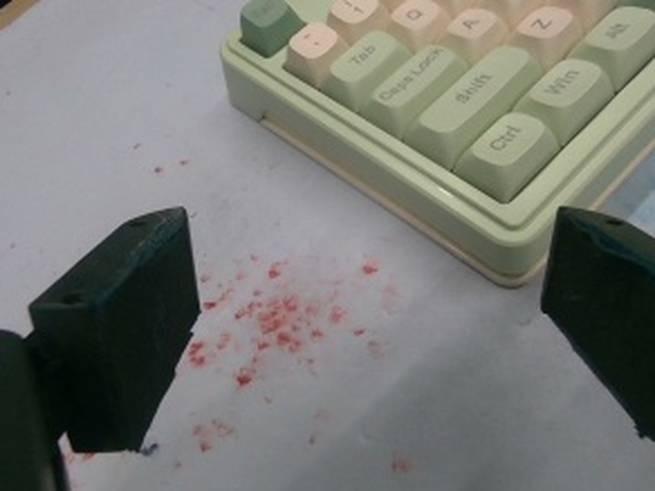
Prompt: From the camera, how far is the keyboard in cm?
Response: 13.2

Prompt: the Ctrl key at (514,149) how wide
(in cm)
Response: 2.3

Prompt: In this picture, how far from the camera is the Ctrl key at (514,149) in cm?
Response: 12.3

